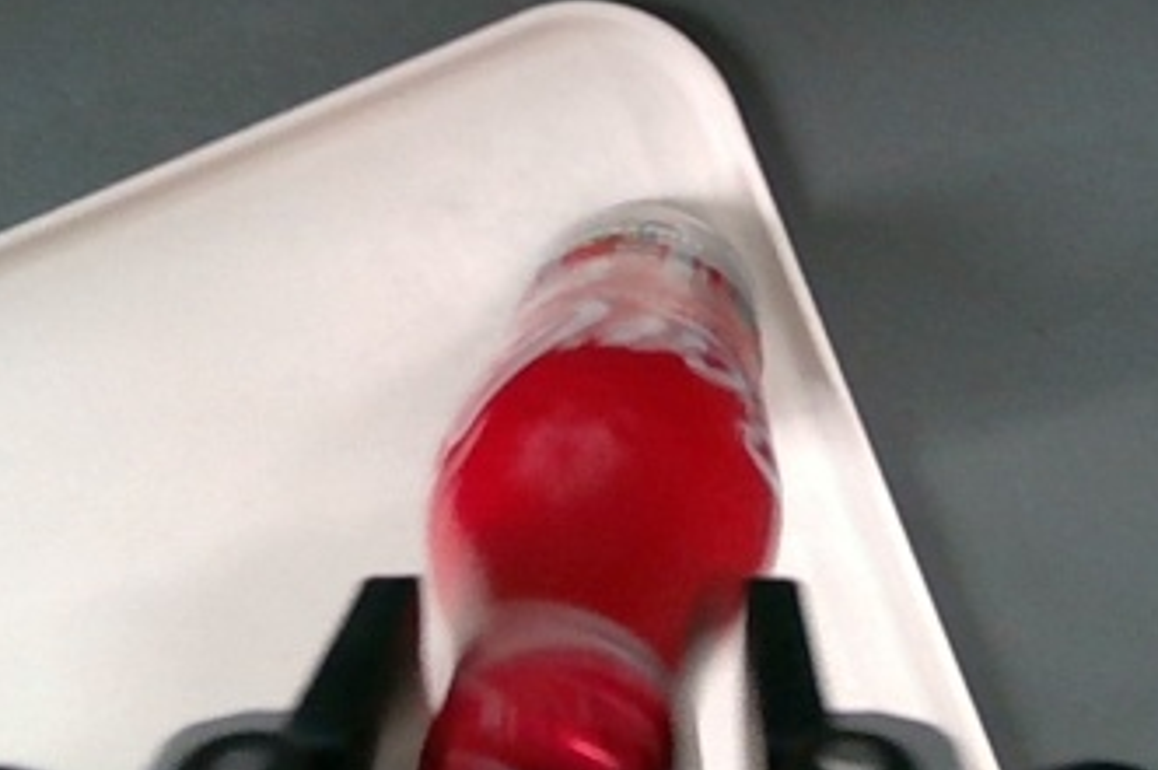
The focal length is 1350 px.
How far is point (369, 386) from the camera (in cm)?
30.8
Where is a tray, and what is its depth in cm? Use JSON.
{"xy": [40, 509], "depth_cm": 31.8}
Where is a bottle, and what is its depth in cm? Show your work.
Position in the image: (599, 544)
Edge pixels: (430, 538), (702, 641)
Apparent span = √((702 − 430)² + (641 − 538)²) = 291 px
Actual span ≈ 3.8 cm
Depth = focal length × actual span ÷ apparent span = 1350 × 3.8 ÷ 291 = 17.6 cm
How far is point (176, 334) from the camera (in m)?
0.311
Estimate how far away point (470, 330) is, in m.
0.305
